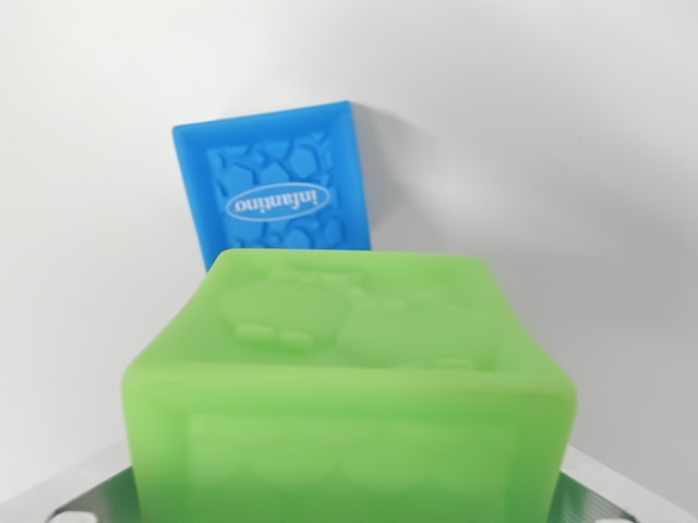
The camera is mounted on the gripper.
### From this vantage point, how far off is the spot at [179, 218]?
Measured from the camera, the spot at [179, 218] is 22.6 centimetres away.

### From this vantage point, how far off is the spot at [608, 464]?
Measured from the camera, the spot at [608, 464] is 25.8 centimetres away.

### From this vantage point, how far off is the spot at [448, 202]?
Measured from the camera, the spot at [448, 202] is 22.4 centimetres away.

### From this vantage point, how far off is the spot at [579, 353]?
Measured from the camera, the spot at [579, 353] is 24.2 centimetres away.

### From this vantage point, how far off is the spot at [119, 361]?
Measured from the camera, the spot at [119, 361] is 24.3 centimetres away.

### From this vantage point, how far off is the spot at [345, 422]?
Measured from the camera, the spot at [345, 422] is 7.4 centimetres away.

